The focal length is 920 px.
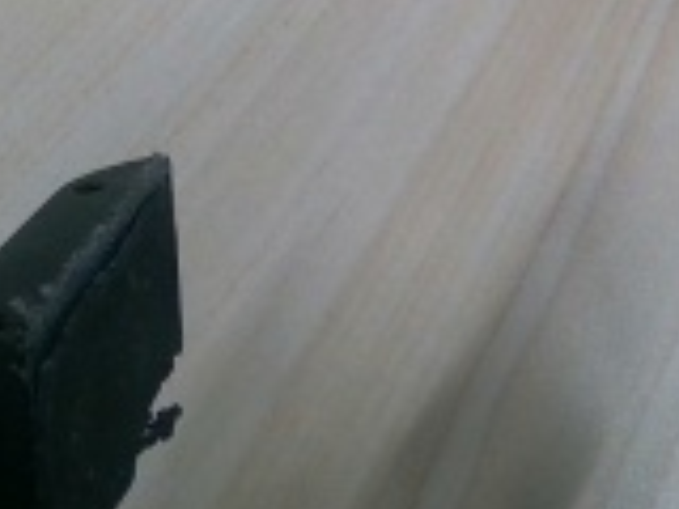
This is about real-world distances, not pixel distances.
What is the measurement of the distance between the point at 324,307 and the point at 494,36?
52 millimetres

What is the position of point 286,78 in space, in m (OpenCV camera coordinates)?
(-0.008, -0.027, 0.141)

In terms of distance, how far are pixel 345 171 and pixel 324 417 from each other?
1.41 inches

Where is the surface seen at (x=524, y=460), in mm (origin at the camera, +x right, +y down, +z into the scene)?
(26, 28, 130)

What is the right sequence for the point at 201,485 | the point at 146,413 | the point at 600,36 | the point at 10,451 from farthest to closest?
the point at 600,36, the point at 201,485, the point at 146,413, the point at 10,451

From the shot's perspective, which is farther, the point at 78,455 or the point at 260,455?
the point at 260,455

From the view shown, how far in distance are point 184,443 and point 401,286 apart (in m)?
0.036

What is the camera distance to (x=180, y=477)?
0.411 ft

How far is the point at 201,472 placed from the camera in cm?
12.6

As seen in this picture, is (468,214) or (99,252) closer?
(99,252)

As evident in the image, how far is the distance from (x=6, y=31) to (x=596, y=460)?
0.106 metres

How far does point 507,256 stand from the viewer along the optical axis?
13.7cm

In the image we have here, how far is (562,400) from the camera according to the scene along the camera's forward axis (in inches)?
5.20

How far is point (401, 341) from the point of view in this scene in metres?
0.132

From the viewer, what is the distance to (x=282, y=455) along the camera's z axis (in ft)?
0.417

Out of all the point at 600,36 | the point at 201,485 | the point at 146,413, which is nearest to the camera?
the point at 146,413

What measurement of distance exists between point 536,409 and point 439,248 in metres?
0.027

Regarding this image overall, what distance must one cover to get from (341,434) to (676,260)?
0.057 metres

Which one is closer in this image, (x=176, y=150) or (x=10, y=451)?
(x=10, y=451)

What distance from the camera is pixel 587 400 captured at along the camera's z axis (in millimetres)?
132

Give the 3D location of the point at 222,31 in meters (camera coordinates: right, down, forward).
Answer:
(-0.018, -0.035, 0.142)

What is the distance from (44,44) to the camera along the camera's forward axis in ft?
0.454

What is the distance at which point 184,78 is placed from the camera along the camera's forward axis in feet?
0.456
